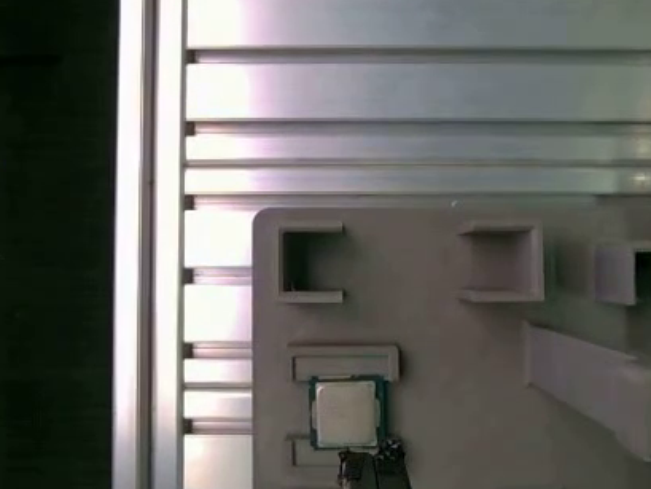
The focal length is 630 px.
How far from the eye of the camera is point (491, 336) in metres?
0.328

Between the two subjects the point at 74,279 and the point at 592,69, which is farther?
the point at 74,279

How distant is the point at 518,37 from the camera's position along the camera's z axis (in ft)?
1.110

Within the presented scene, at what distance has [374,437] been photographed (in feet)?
1.031

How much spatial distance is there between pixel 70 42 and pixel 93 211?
328 millimetres

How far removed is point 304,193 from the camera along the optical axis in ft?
1.112

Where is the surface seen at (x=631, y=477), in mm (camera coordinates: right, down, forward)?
(160, 121, 326)

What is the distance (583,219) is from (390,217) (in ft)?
0.334

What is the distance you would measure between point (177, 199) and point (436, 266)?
5.63 inches

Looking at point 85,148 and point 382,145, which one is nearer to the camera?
point 382,145

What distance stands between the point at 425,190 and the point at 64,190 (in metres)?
1.020

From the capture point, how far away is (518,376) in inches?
12.87

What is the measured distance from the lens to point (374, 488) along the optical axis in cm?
13.2

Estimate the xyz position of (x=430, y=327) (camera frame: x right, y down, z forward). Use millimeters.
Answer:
(55, 43, 329)

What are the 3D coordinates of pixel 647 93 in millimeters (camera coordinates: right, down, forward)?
(175, -82, 336)

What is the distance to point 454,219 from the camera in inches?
12.98

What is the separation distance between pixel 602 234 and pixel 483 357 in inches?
3.57

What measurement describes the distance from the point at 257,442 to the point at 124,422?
0.236 ft

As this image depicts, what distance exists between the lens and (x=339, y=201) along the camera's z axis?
1.113 feet

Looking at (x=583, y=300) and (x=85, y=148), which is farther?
(x=85, y=148)

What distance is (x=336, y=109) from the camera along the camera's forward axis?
1.115ft
